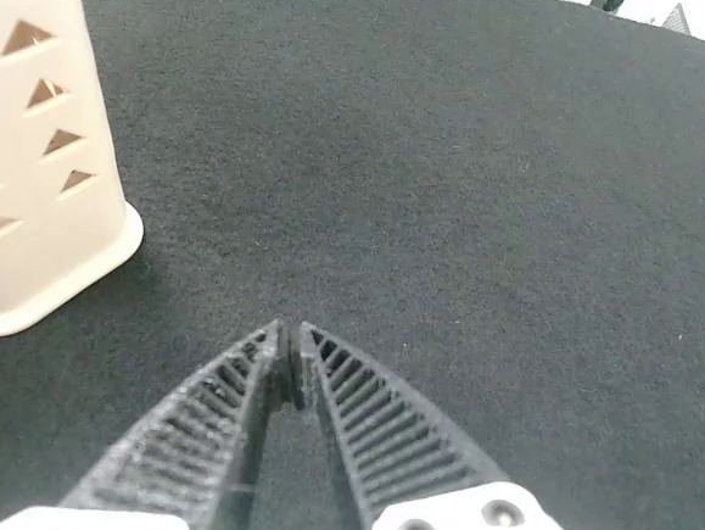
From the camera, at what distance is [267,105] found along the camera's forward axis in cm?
26.4

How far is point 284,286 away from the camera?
0.680 feet

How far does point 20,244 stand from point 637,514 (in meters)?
0.207

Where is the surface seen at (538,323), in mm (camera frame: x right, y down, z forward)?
(71, 22, 214)

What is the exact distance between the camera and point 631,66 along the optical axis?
32.6 cm

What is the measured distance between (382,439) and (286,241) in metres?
0.134

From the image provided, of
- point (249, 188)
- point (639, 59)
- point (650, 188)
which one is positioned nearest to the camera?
point (249, 188)

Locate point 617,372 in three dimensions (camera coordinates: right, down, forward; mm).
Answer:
(97, 39, 207)

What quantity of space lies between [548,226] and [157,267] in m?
0.164

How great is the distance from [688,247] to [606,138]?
70 millimetres

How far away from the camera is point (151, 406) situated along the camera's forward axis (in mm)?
175

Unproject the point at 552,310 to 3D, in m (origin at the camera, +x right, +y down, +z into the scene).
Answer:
(0.078, 0.018, 0.219)

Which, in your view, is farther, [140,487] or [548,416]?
[548,416]

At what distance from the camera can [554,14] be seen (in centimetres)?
34.8

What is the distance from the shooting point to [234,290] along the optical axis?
0.203 meters

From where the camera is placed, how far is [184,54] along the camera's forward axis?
0.278 m

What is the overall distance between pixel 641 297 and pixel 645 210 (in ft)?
0.170

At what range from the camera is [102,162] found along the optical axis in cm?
17.0

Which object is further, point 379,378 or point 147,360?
point 147,360

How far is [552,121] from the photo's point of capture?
28.7 cm

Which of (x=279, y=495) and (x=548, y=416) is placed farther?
(x=548, y=416)

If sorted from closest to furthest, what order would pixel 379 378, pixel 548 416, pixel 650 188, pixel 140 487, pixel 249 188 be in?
pixel 140 487, pixel 379 378, pixel 548 416, pixel 249 188, pixel 650 188

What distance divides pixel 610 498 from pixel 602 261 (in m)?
0.098
